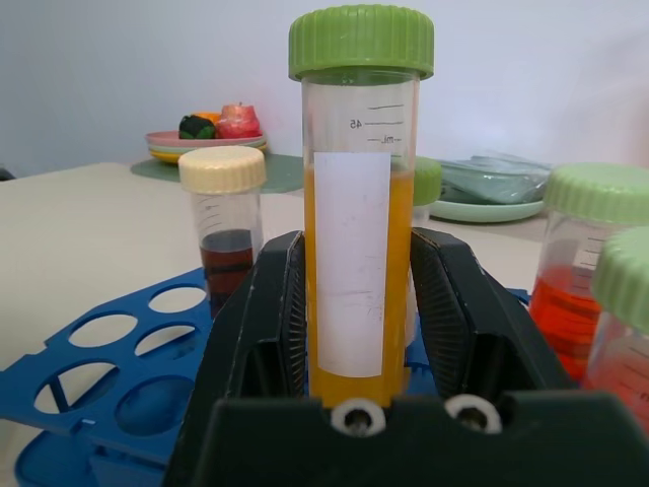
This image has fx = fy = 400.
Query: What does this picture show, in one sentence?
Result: It shows a black gripper holding a capped tube of orange liquid above a table with a blue rack, other liquid containers and some plates.
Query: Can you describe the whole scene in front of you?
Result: My black gripper is holding a clear tube with a green cap, a blank white label and orange liquid inside. Around it are a blue rack with round holes and other capped containers, some holding red or dark liquid. Further back on the pale table are plates, one stack holding what look like fruit and vegetables, against a plain light wall.
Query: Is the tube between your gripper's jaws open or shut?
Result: It is shut with a green screw cap.
Query: distance camera the green cap located at 362,43
Reply in plain English.
Result: I'd say 7.8 cm.
Query: Which lies at the greater depth: the spot at 361,97 or the spot at 156,163? Reply in plain English.
Result: Probably the spot at 156,163.
Query: Please report the distance between the lens and the spot at 335,40. Reply in plain English.
Result: The depth is 7.9 cm.
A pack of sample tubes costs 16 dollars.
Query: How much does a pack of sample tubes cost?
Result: A pack of sample tubes costs 16 dollars.
Query: What distance is there between the green cap located at 362,43 and the spot at 113,358? Reply in plain English.
Result: approx 14.1 cm
